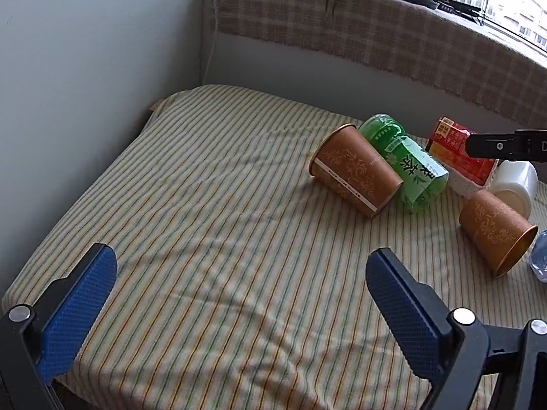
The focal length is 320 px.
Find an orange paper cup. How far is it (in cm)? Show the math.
Pixel: (346, 162)
Edges: (337, 193), (375, 149)
Size in pixels = √((375 − 337)² + (193 − 149)²) = 58 px
True size ≈ 5.8 cm
Depth = focal length × true size ÷ size in pixels = 320 × 5.8 ÷ 58 = 32.0 cm
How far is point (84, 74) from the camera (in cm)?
33.4
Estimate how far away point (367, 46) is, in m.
0.490
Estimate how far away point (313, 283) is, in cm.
24.0
